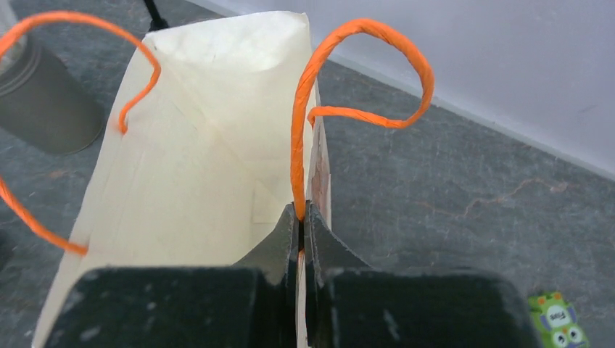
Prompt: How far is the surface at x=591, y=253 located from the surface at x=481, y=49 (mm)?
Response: 342 mm.

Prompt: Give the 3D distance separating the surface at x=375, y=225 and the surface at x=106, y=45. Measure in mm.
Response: 525 mm.

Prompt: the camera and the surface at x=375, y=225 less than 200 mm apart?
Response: No.

